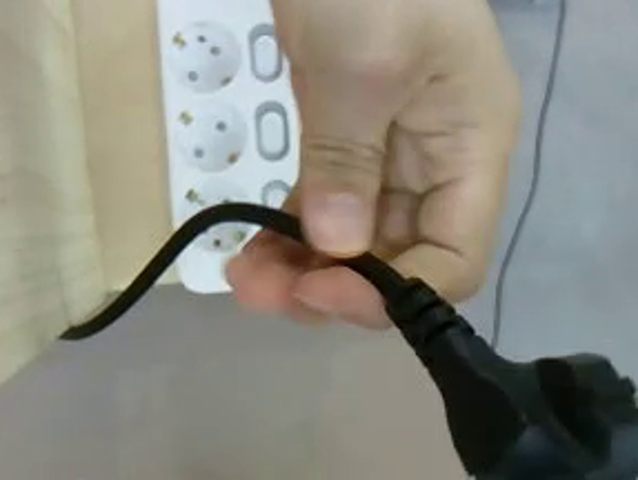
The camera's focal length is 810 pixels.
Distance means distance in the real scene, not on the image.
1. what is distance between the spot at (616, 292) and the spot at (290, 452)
around 117.8 centimetres
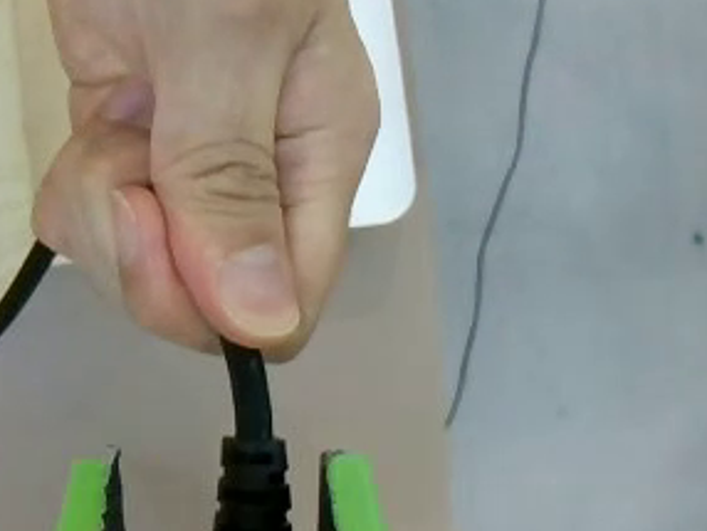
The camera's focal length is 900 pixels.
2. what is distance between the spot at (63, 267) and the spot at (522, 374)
around 117.5 centimetres
